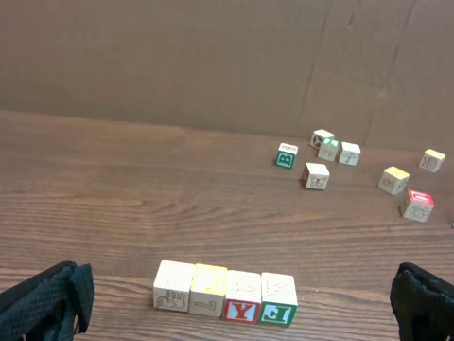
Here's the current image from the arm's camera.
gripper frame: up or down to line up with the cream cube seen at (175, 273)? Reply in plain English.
Go down.
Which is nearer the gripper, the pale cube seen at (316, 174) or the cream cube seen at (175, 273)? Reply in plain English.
The cream cube is nearer.
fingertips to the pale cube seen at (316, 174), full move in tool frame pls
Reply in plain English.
Move 5.0 inches to the right, 5.2 inches down and 13.2 inches forward.
